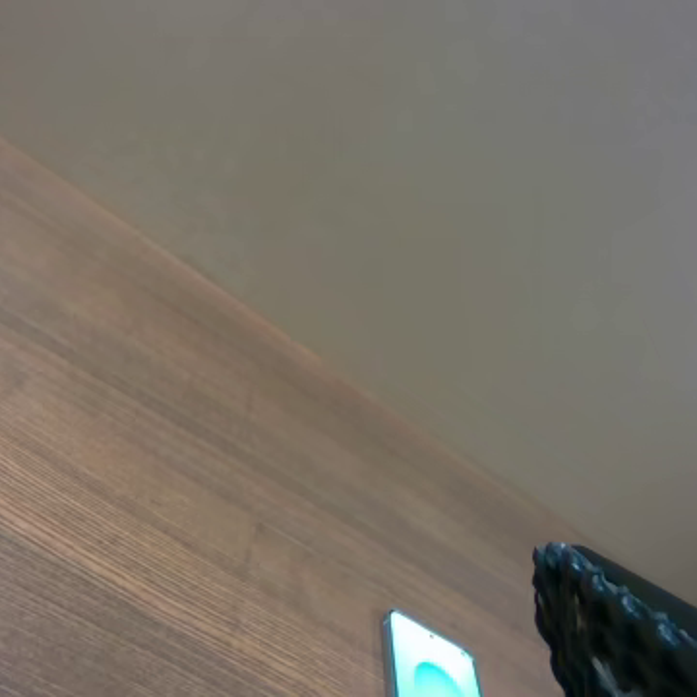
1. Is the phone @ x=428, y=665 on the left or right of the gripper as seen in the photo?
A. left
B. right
B
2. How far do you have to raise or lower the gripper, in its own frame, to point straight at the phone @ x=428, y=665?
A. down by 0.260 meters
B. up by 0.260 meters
A
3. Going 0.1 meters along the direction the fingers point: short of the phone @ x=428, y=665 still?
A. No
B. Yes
B
